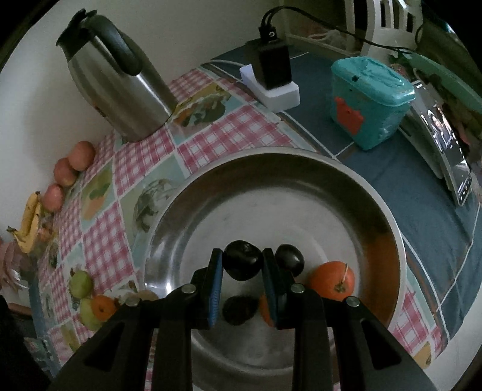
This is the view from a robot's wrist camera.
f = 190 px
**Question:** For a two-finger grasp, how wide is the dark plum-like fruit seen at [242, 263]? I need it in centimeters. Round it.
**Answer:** 3

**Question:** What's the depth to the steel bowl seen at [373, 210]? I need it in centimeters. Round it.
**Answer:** 12

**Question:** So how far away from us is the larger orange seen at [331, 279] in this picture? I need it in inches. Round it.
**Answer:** 5

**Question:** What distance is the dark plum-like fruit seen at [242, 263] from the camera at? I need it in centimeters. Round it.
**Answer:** 11

